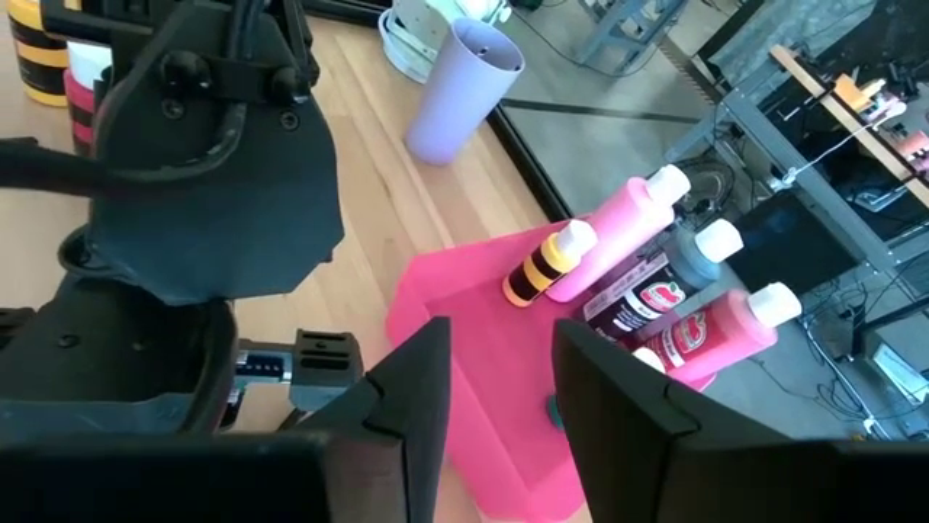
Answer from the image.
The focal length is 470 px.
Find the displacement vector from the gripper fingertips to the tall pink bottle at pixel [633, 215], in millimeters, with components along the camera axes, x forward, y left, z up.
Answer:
[274, -129, 53]
